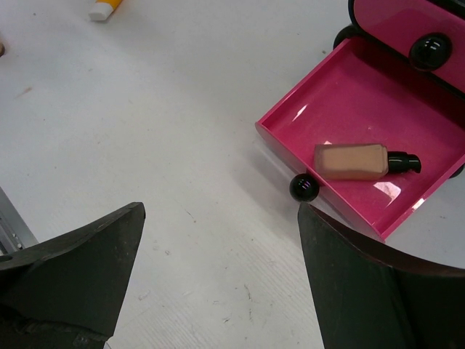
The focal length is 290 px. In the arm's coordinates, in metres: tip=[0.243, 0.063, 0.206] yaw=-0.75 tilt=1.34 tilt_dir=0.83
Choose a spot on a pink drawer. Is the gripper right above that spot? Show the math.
Pink drawer: at (341, 95)
Going straight down, the gripper lands at: (233, 268)
Offset right in the image ≈ 0.126 m
Offset up in the image ≈ 0.183 m
Image right, in the arm's axes = (cos(yaw), sin(yaw)) = (cos(-0.75), sin(-0.75)) = (0.732, -0.682)
Image up, in the arm's axes = (-sin(yaw), cos(yaw)) = (0.682, 0.732)
Move = offset right * image right + offset up * image up = 0.126 * (0.732, -0.682) + 0.183 * (0.682, 0.732) = (0.217, 0.048) m
Goal = tip + move = (0.243, 0.063) + (0.217, 0.048) = (0.460, 0.111) m
Distance to move = sqrt(0.217^2 + 0.048^2) = 0.222 m
Lined up (within 0.02 m)? 0.222 >= 0.02, so no
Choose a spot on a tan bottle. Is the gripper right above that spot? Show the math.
Tan bottle: at (352, 161)
Going straight down, the gripper lands at: (233, 268)
Offset right in the image ≈ 0.121 m
Offset up in the image ≈ 0.092 m
Image right, in the arm's axes = (cos(yaw), sin(yaw)) = (cos(-0.75), sin(-0.75)) = (0.732, -0.682)
Image up, in the arm's axes = (-sin(yaw), cos(yaw)) = (0.682, 0.732)
Move = offset right * image right + offset up * image up = 0.121 * (0.732, -0.682) + 0.092 * (0.682, 0.732) = (0.151, -0.015) m
Goal = tip + move = (0.243, 0.063) + (0.151, -0.015) = (0.394, 0.048) m
Distance to move = sqrt(0.151^2 + (-0.015)^2) = 0.152 m
Lined up (within 0.02 m)? 0.152 >= 0.02, so no
